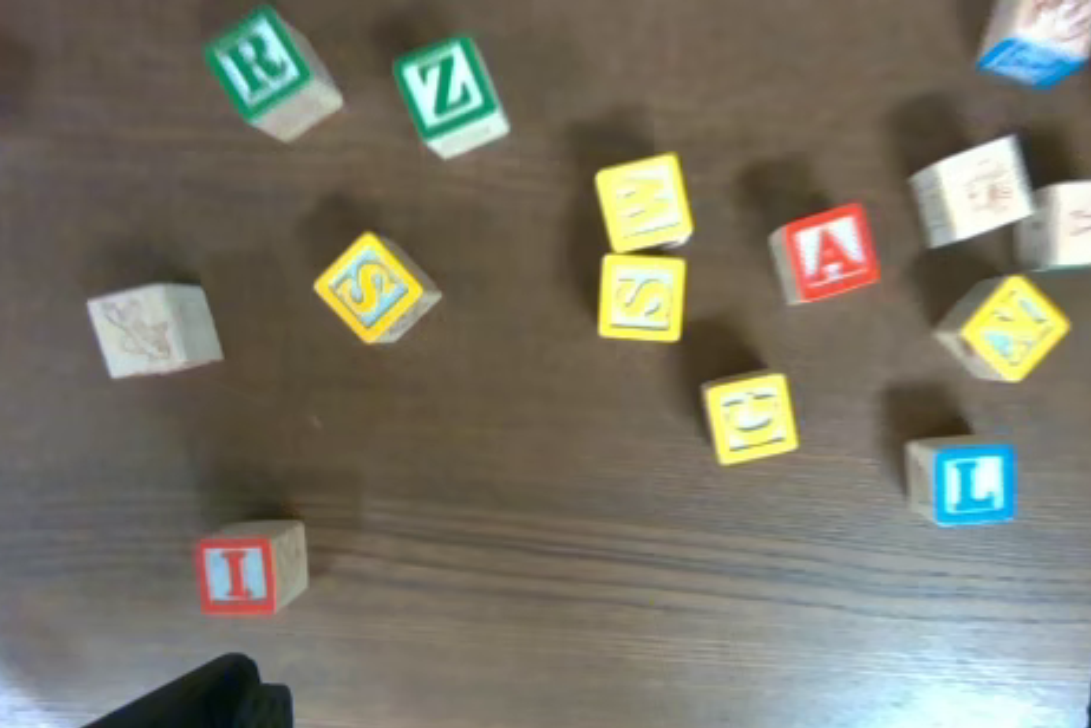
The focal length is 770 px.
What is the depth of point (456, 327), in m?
0.32
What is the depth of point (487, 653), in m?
0.34
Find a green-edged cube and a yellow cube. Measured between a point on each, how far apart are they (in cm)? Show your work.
Green-edged cube: at (447, 86), depth ~ 27.7 cm
Yellow cube: at (641, 187), depth ~ 28.1 cm
Offset across the image ~ 7.9 cm
Depth offset = 28.1 - 27.7 = 0.4 cm
Total distance = sqrt(offset across the image**2 + depth offset**2) = sqrt(7.9**2 + 0.4**2) = 7.9 cm
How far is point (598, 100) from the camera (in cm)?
30.8
